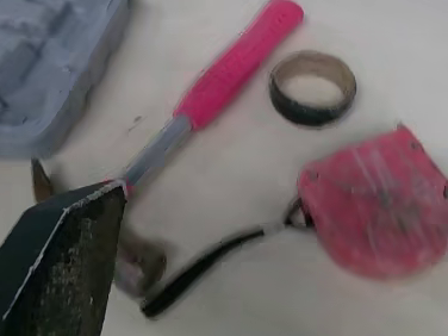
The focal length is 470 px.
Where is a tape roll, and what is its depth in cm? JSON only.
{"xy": [303, 64], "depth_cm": 24.4}
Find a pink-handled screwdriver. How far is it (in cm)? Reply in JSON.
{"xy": [223, 80], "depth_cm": 23.1}
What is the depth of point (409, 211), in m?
0.186
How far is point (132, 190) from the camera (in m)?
0.205
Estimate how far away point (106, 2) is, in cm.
25.8
